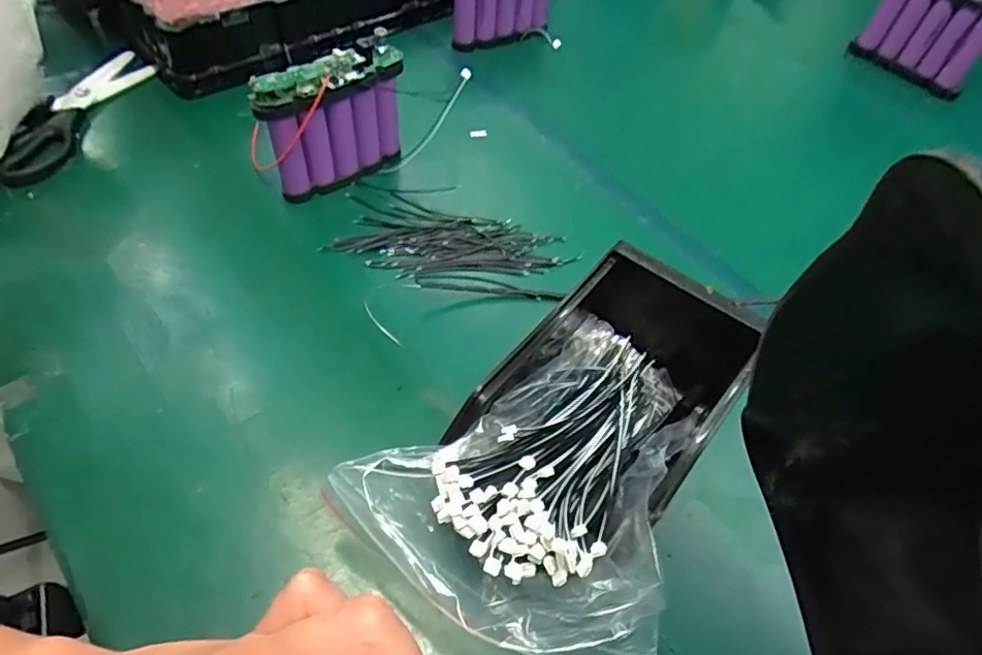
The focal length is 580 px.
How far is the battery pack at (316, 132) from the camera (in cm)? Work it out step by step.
Edges: (252, 112), (402, 61)
True span ≈ 12.0 cm
Span in the image = sqrt((402 - 252)^2 + (112 - 61)^2) = 158 px
Distance = focal length * true span / span in the image = 580 * 12.0 / 158 = 44.1 cm
